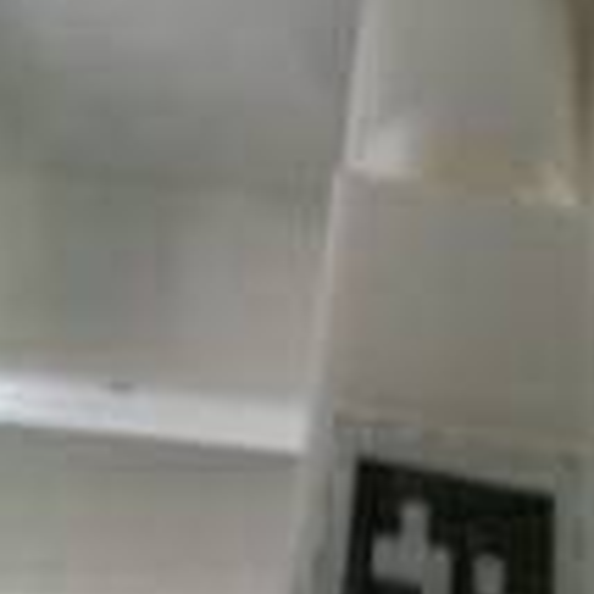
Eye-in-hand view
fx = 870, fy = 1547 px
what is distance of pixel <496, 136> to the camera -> 10.4 cm
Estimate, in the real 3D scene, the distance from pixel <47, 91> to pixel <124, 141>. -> 1.2 cm
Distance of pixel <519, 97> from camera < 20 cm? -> yes
